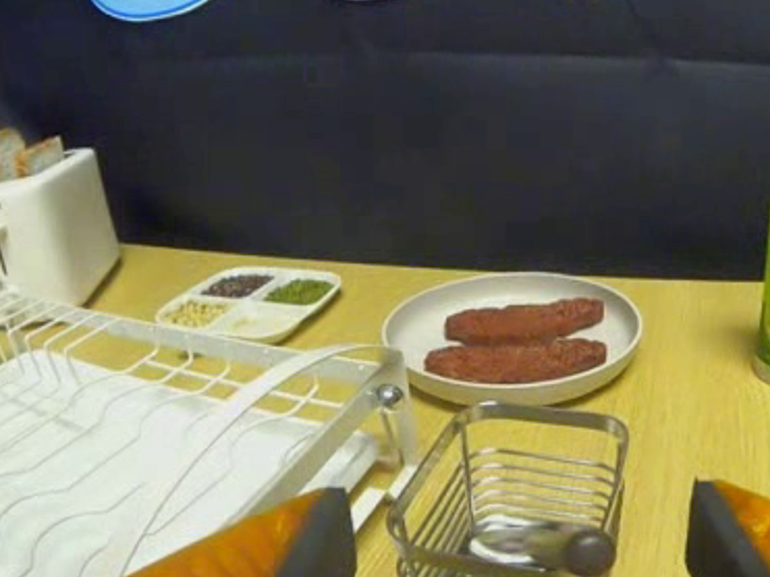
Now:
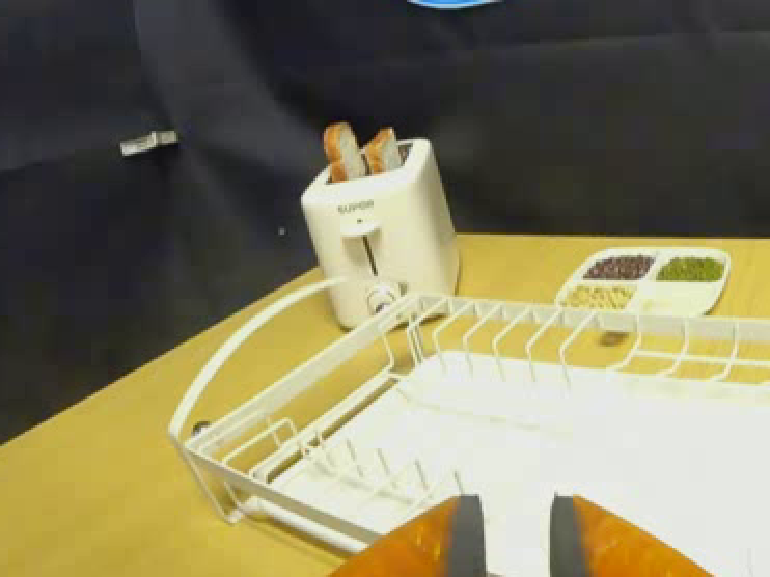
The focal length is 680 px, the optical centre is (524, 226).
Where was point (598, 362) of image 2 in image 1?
[159, 376]
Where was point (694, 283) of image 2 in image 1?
[294, 305]
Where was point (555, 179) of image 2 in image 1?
[215, 195]
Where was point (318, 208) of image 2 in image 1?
out of view
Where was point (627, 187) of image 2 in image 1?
[280, 206]
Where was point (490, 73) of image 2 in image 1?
[169, 86]
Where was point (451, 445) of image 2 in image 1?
[2, 434]
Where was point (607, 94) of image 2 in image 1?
[262, 111]
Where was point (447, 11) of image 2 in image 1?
[134, 23]
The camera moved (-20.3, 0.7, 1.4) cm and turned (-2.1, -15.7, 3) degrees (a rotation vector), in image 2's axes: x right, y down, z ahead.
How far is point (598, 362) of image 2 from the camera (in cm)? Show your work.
Same point in image 1: (159, 376)
Lens distortion: too large to triangulate
Depth by eye ≈ 52.7 cm
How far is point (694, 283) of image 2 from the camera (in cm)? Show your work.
Same point in image 1: (294, 305)
Lens distortion: too large to triangulate
Depth by eye ≈ 61.7 cm
